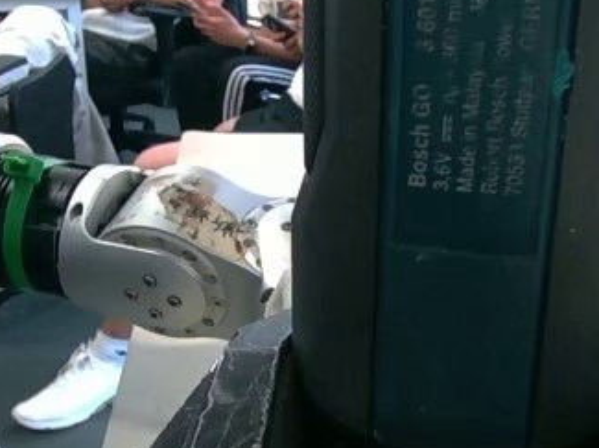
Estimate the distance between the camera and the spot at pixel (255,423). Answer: 2.6 inches
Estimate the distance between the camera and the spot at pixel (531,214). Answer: 2.3 inches
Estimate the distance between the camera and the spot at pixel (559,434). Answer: 2.6 inches
